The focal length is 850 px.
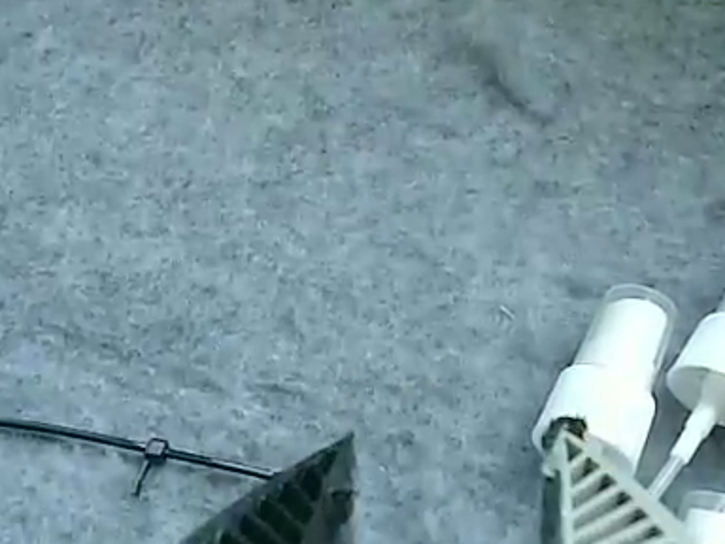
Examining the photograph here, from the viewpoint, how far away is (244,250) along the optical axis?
214 millimetres

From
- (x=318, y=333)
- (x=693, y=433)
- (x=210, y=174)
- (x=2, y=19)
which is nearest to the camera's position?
(x=693, y=433)

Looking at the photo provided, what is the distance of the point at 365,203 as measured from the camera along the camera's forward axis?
0.721 ft

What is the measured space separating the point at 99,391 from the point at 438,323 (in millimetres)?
81

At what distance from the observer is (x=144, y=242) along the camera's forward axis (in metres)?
0.215

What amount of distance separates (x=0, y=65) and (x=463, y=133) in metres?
0.127

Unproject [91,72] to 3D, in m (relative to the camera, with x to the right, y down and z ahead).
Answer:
(-0.073, -0.054, 0.238)

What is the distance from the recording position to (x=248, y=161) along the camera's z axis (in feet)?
0.740

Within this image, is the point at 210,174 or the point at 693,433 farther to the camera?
the point at 210,174

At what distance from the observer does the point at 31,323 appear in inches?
8.11

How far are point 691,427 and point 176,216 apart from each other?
132 mm

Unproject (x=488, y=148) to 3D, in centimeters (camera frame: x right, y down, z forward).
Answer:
(3.3, -3.2, 22.6)

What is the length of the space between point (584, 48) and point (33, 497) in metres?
0.182

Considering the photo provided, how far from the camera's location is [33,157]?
22.7 centimetres

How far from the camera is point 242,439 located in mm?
192

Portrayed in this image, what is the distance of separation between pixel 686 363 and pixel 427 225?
0.071 meters

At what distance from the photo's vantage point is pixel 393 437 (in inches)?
7.57

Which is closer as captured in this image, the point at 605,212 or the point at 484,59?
the point at 605,212

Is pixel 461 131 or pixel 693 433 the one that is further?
pixel 461 131

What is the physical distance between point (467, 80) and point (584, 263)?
6.2 centimetres

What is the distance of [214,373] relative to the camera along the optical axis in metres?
0.200

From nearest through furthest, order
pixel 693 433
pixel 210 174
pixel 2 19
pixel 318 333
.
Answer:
pixel 693 433, pixel 318 333, pixel 210 174, pixel 2 19

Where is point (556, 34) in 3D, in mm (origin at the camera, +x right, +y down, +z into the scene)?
(54, -65, 242)
